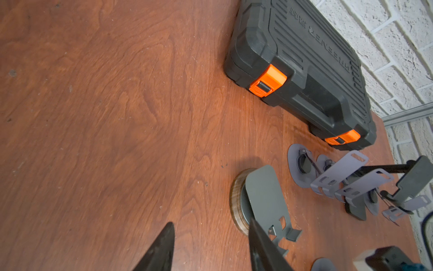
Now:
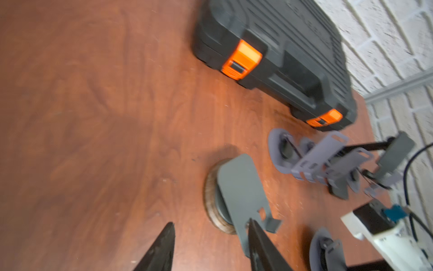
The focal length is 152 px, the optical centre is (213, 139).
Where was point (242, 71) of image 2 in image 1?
[268, 90]
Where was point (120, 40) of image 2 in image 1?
[168, 61]
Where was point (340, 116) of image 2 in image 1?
[358, 136]
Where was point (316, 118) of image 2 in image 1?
[335, 137]
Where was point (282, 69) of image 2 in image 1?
[304, 90]
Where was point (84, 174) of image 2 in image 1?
[137, 170]
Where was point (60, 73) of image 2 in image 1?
[124, 86]
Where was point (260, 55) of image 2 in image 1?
[285, 77]
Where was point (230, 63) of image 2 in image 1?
[258, 83]
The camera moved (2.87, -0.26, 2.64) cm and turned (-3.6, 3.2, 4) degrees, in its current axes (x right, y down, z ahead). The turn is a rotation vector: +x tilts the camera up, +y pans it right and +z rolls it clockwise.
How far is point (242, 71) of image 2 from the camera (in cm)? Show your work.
Same point in image 1: (268, 90)
Lens distortion: small
With the camera's turn undone = (268, 90) rotated by (3.6, -3.2, -4) degrees = (256, 77)
Disparity in x = 256 - 242 = 14 px
Pixels from centre = 256 - 213 = 43 px
Depth = (focal length * move right - pixels from centre * move ahead) / disparity = (152 * 2.87 - 43 * 2.64) / 14 = (436.24 - 113.52) / 14 = 322.72 / 14 = 23.1 cm
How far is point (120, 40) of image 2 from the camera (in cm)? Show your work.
Same point in image 1: (168, 61)
Lens distortion: small, but non-square pixels can throw off triangulation
Estimated depth: about 19.5 cm
